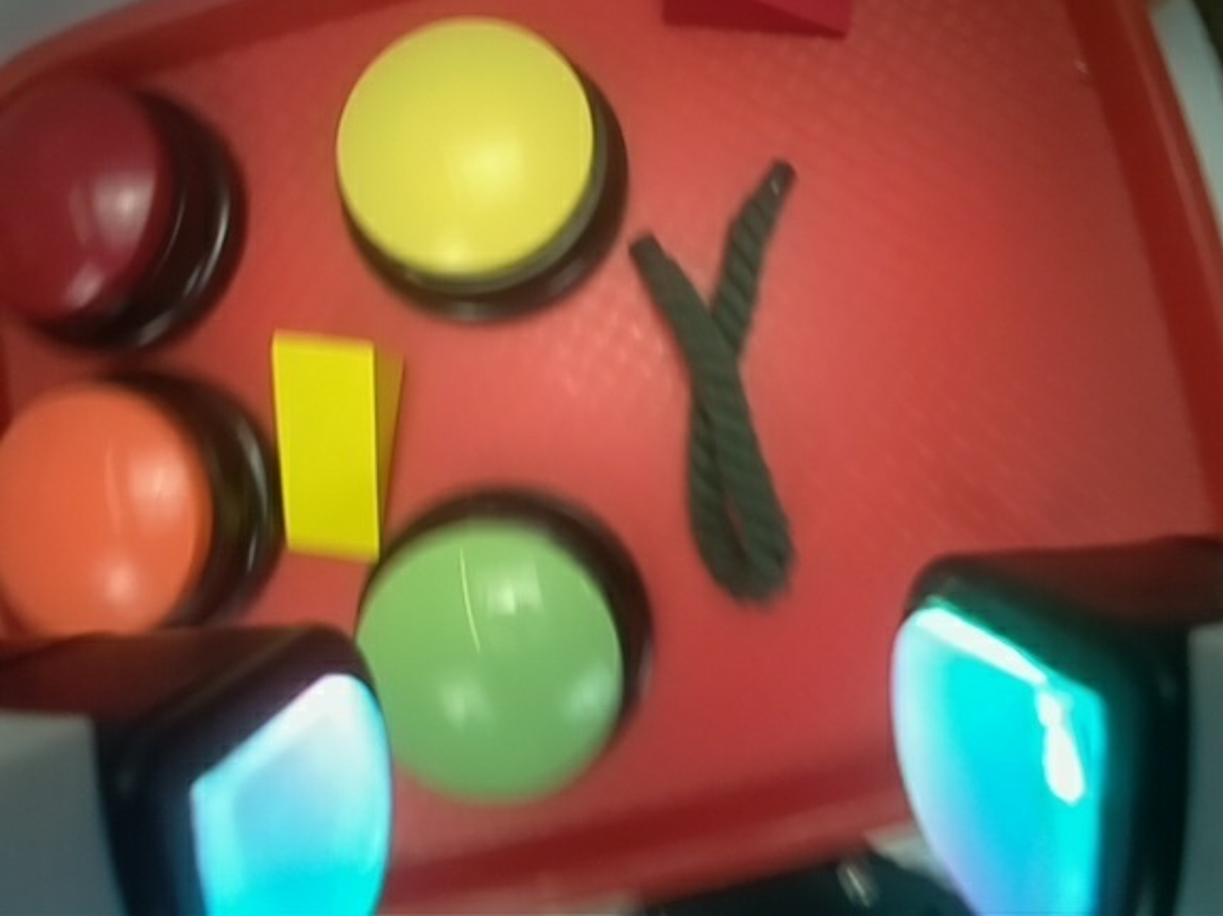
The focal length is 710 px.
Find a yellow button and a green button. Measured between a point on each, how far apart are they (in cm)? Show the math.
Yellow button: at (469, 152), depth ≈ 19.0 cm
Green button: at (495, 648), depth ≈ 18.5 cm
Difference across the image ≈ 13.4 cm
Depth difference = 19.0 − 18.5 = 0.5 cm
Total distance = √(difference across the image² + depth difference²) = √(13.4² + 0.5²) = 13.4 cm
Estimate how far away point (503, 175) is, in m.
0.190
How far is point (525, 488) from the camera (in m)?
0.216
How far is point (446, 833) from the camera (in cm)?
21.3
